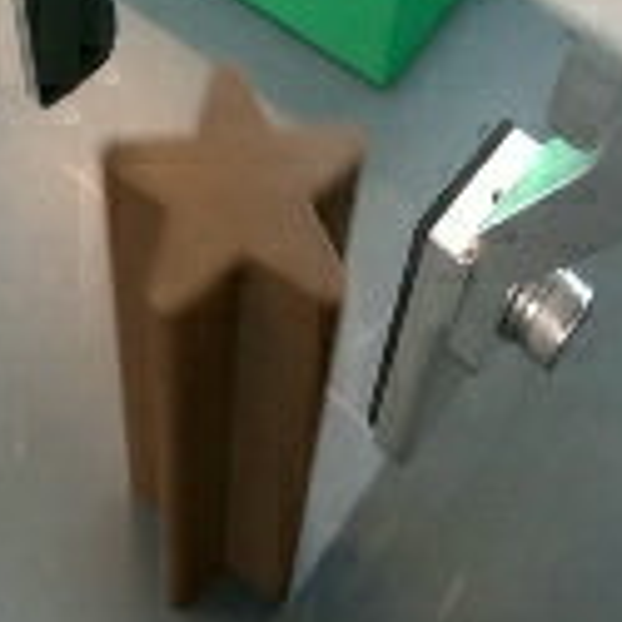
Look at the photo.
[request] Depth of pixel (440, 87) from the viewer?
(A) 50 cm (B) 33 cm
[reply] B
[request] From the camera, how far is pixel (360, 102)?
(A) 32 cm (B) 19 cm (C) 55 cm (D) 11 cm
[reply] A
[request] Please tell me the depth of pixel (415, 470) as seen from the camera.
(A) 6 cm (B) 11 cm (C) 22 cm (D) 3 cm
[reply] C
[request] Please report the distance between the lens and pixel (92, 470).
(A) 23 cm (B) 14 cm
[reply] A
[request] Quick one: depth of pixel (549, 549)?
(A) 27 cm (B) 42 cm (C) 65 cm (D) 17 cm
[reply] D
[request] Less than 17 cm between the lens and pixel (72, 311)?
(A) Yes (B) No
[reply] B
